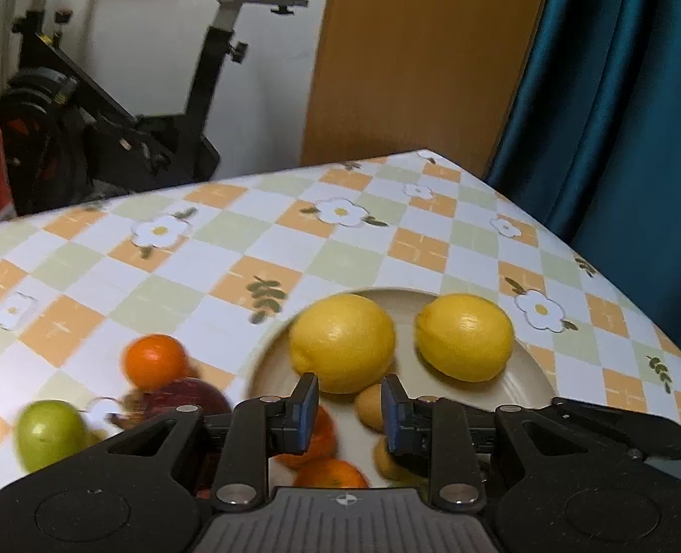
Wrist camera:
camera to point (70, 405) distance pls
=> ~151 millimetres
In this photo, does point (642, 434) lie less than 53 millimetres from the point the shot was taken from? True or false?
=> false
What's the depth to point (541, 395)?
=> ~221 millimetres
